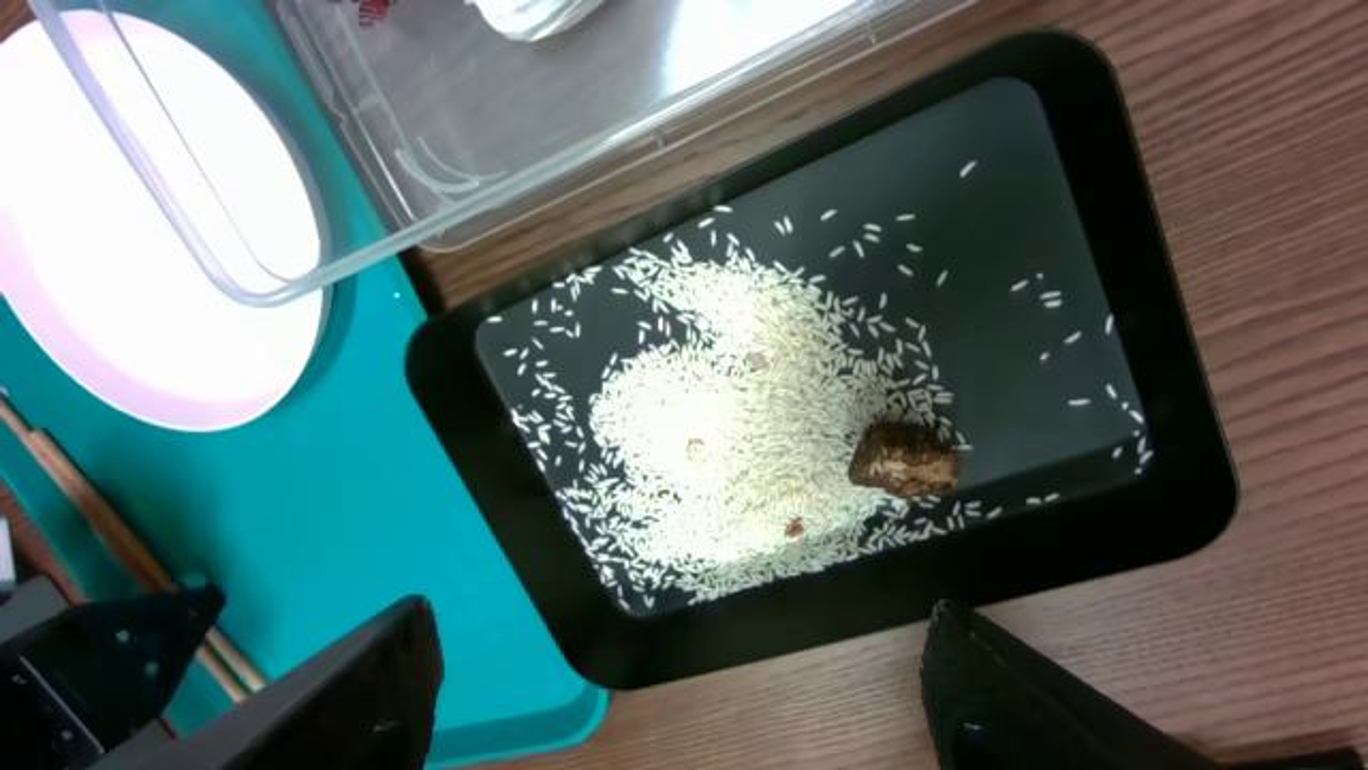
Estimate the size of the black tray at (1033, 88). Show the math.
Actual span ~ 27.6 cm
Opposite edges: (469, 484), (1172, 274)
Apparent span = sqrt((1172 - 469)**2 + (484 - 274)**2) = 734 px
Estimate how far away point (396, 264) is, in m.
0.30
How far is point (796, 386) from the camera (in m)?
0.29
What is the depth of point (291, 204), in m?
0.31
